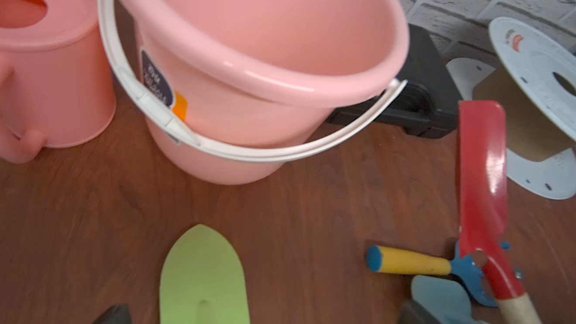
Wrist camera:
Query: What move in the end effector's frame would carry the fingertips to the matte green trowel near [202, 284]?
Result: 55 millimetres to the left, then 127 millimetres down, then 114 millimetres forward
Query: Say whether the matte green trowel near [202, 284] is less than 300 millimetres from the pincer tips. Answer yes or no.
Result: yes
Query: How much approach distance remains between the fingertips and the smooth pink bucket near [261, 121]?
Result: about 111 millimetres
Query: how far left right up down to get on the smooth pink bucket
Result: 3 millimetres to the left, then 16 millimetres up
